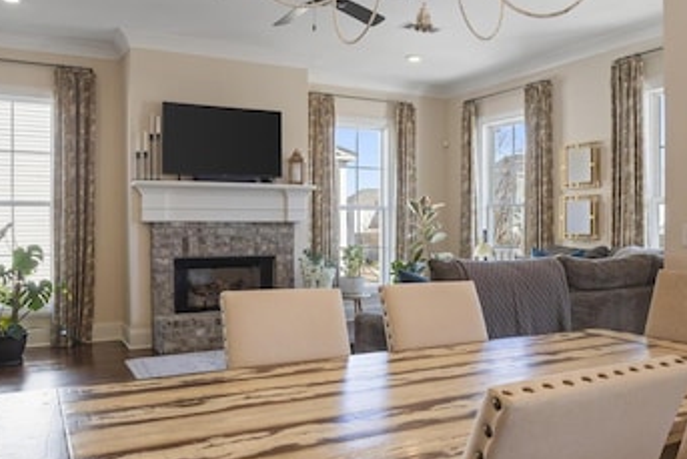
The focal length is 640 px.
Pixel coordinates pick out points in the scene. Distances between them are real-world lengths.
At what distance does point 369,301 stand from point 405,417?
5730 millimetres

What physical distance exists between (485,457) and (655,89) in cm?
537

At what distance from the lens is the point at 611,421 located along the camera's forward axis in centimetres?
88

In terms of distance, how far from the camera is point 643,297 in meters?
3.99

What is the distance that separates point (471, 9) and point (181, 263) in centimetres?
339

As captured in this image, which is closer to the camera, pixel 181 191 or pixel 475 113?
pixel 181 191

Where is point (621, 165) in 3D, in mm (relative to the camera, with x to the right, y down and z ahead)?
(2397, -545, 5432)

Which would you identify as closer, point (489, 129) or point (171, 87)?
point (171, 87)

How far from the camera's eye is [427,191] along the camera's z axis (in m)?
7.82

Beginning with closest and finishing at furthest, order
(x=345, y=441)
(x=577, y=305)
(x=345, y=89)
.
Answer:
(x=345, y=441) < (x=577, y=305) < (x=345, y=89)

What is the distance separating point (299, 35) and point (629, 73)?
2872 mm

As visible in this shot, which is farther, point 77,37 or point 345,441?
point 77,37

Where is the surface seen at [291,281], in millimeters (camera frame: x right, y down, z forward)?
(-511, 527, 6406)

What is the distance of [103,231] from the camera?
20.1 feet

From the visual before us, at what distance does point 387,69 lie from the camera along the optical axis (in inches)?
277

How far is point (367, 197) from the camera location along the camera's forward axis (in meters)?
7.56

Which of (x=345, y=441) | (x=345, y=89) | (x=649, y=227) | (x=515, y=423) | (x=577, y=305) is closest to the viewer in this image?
(x=515, y=423)

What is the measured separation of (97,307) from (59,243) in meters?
0.69

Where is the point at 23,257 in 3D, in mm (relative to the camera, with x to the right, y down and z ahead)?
(-2649, 241, 5431)

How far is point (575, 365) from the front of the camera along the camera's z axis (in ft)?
6.12

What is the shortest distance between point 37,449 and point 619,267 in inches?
143

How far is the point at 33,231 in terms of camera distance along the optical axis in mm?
5956

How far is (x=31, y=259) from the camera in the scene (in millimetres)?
5472
